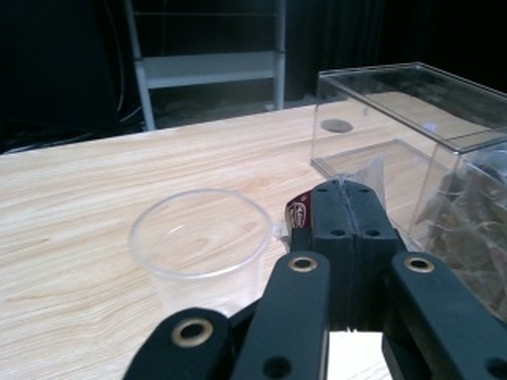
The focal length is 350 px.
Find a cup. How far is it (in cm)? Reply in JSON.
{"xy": [200, 239], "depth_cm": 21.7}
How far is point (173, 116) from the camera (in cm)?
191.0
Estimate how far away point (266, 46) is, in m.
1.93
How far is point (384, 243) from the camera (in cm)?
8.1
